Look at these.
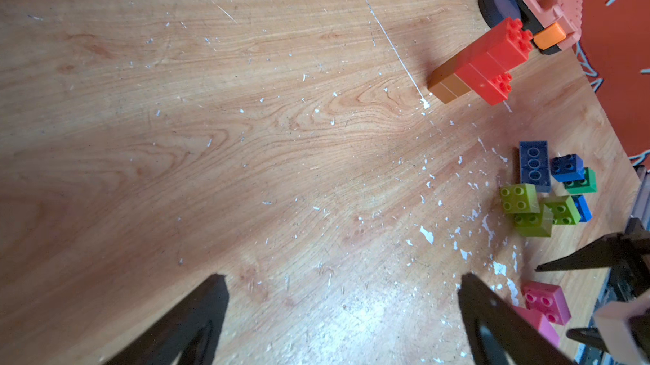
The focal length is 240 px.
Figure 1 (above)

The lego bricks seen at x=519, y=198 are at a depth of 290 millimeters.
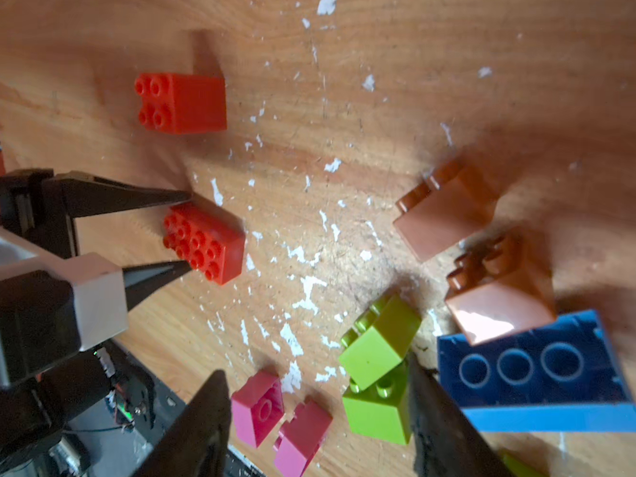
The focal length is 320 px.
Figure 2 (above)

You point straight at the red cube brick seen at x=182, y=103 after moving 81 millimeters left and 52 millimeters up.
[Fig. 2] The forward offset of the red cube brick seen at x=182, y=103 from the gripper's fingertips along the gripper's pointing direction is 127 millimeters.
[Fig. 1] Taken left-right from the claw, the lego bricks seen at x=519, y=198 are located 213 millimeters right.
